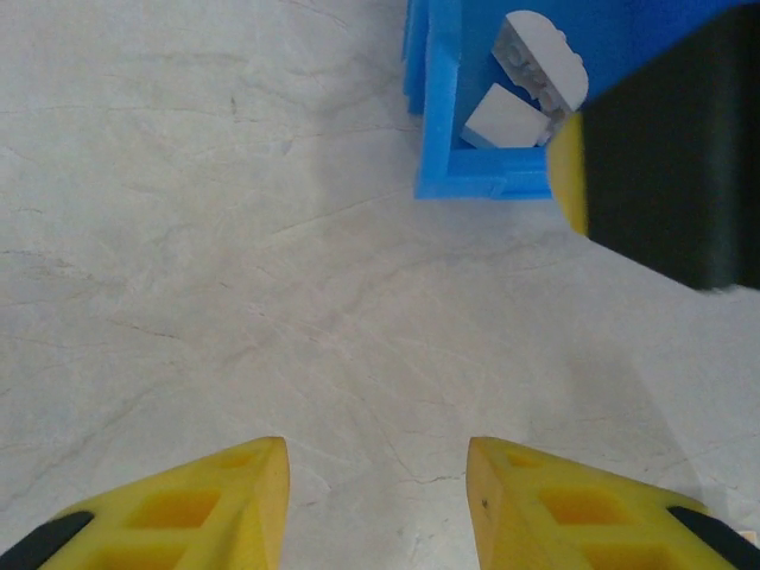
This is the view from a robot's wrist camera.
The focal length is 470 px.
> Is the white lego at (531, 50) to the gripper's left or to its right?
right
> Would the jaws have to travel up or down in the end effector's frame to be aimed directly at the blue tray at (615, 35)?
up
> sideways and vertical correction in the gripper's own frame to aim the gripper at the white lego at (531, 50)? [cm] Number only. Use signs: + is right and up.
(8.4, 7.7)
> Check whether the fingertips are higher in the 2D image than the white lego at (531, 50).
no
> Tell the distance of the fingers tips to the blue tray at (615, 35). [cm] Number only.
30.6
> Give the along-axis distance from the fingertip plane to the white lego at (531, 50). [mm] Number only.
208
